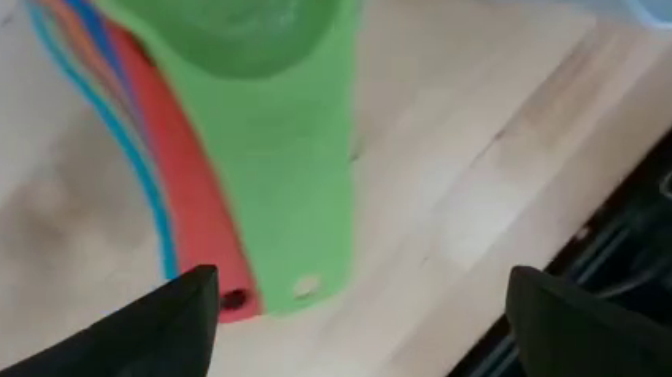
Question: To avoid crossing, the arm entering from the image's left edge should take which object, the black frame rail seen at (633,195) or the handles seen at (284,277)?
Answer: The handles.

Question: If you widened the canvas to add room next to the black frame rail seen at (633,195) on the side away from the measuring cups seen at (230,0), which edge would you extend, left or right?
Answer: Right.

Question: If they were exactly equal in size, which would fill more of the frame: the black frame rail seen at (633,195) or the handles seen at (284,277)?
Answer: The handles.

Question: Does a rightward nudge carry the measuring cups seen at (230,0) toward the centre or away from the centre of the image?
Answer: Toward the centre.

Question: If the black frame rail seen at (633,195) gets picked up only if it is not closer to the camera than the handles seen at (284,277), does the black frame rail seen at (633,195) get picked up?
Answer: Yes.

